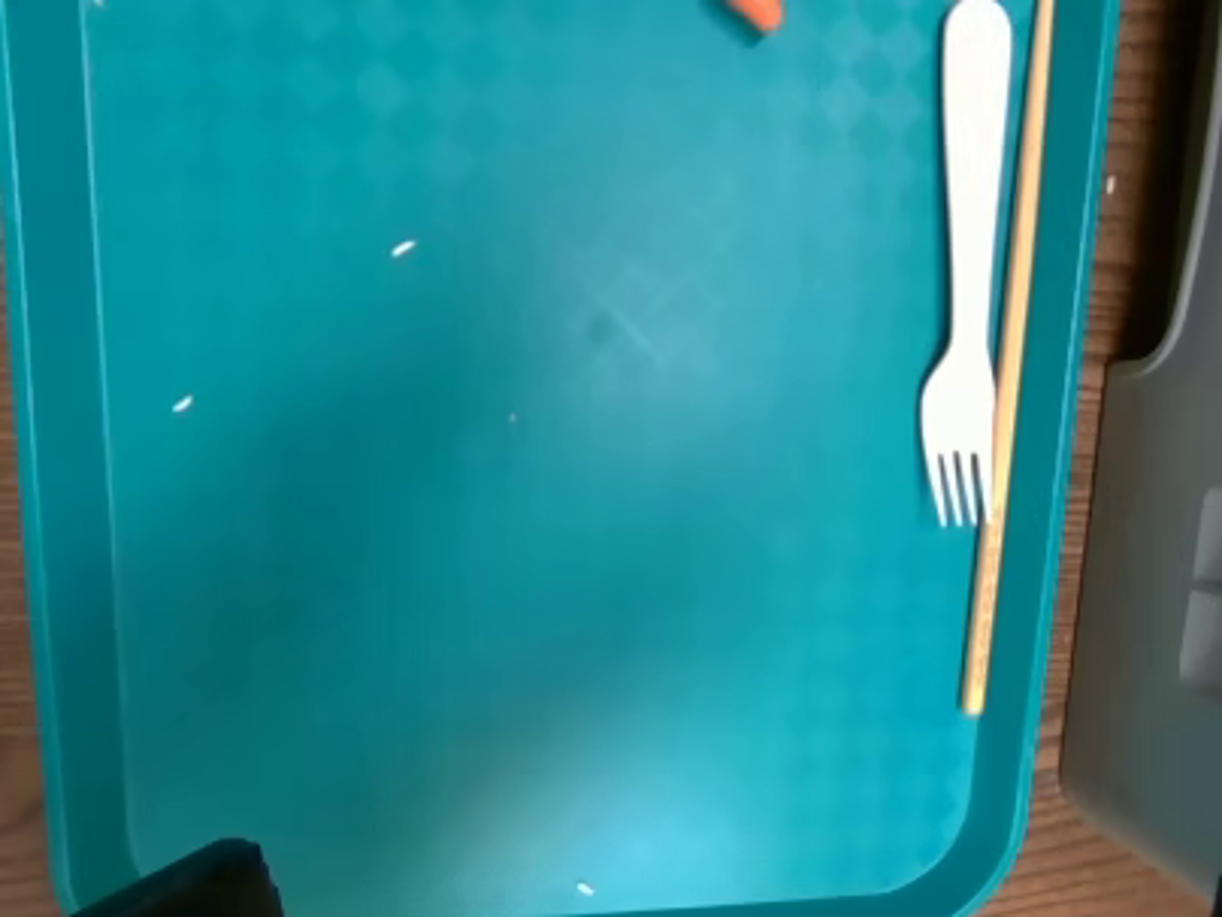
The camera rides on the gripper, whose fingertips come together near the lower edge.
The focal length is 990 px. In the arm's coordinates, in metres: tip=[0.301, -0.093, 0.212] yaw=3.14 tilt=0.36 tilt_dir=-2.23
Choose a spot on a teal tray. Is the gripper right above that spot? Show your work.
Teal tray: at (497, 573)
Where the gripper would land: (583, 538)
Offset right in the image ≈ -0.027 m
Offset up in the image ≈ -0.010 m
Image right, in the arm's axes = (cos(yaw), sin(yaw)) = (cos(3.14), sin(3.14)) = (-1.000, 0.002)
Image up, in the arm's axes = (-sin(yaw), cos(yaw)) = (-0.002, -1.000)
Move = offset right × image right + offset up × image up = -0.027 × (-1.000, 0.002) + (-0.010) × (-0.002, -1.000) = (0.027, 0.010) m
Goal = tip + move = (0.301, -0.093) + (0.027, 0.010) = (0.328, -0.083) m
Length of the move = √(0.027² + 0.010²) = 0.029 m
Lined up (within 0.02 m)? 0.029 ≥ 0.02, so no
